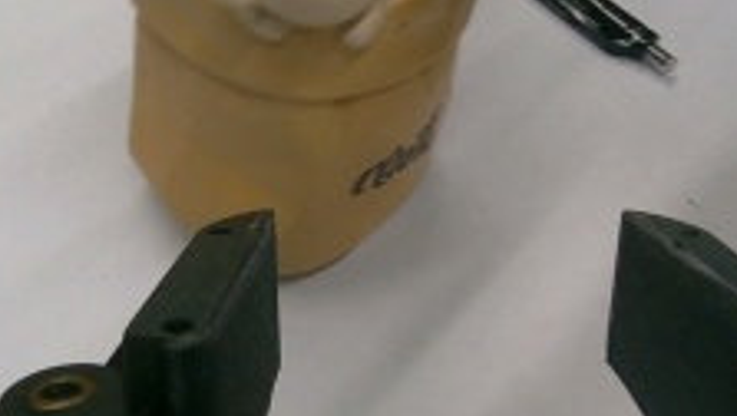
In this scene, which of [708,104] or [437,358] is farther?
[708,104]

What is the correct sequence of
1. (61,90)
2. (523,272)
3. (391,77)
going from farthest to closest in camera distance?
(61,90)
(523,272)
(391,77)

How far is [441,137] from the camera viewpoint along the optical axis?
0.23 m

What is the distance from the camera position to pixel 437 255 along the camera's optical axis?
19.8 cm

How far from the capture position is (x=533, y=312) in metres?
0.19

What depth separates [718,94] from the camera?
0.25 metres

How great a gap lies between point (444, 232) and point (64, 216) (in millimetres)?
103

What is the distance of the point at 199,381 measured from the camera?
71mm

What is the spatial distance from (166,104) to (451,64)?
65 millimetres

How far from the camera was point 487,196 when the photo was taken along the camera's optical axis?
213 millimetres

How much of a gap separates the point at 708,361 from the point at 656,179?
0.16 m

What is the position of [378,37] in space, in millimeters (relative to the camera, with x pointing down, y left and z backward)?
(-32, -2, -137)

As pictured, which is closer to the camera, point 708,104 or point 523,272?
point 523,272

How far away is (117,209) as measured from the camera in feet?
0.65

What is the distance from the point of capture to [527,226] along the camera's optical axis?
0.21 metres

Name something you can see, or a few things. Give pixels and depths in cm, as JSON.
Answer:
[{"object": "cup", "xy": [279, 146], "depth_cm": 15.0}]

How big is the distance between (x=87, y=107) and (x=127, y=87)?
0.54 inches

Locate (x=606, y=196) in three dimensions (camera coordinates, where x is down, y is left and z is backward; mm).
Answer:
(-3, -73, -218)
